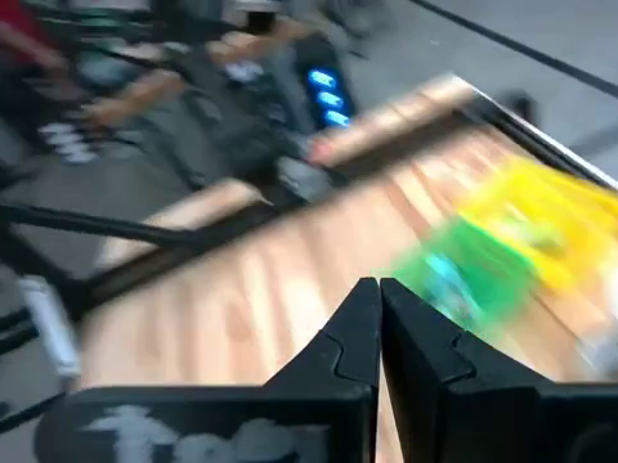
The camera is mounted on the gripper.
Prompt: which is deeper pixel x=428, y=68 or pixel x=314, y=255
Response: Pixel x=428, y=68

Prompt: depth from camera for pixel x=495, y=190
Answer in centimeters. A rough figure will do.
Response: 50 cm

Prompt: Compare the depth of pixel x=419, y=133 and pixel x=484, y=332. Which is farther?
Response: Pixel x=419, y=133

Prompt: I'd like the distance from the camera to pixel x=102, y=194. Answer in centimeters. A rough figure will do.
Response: 278 cm

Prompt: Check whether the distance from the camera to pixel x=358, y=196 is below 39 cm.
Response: No

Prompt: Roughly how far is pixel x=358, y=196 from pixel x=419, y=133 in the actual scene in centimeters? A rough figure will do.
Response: 16 cm

